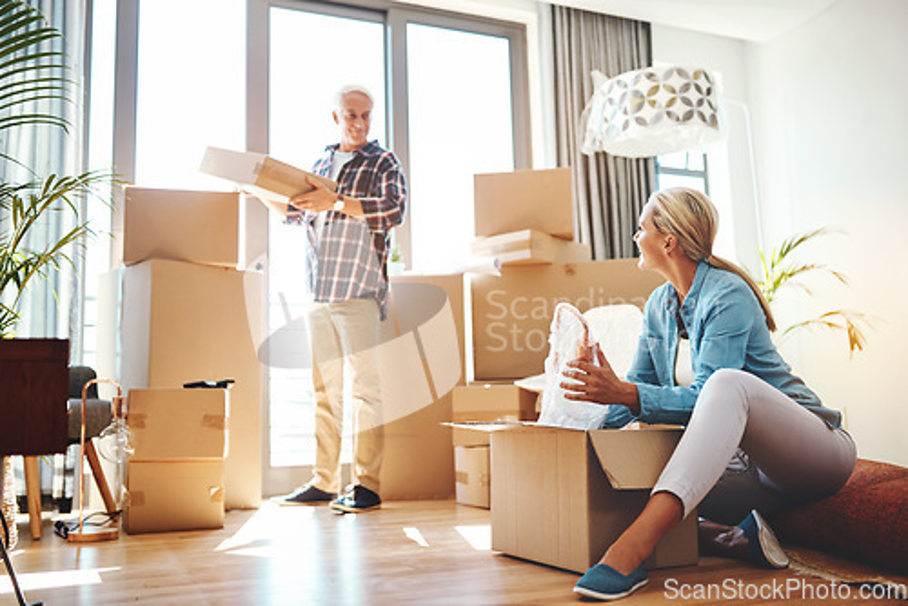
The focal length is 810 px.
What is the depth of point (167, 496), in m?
2.355
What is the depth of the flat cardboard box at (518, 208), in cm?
315.6
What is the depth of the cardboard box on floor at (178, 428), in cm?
234.0
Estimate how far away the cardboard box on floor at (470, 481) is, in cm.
284.4
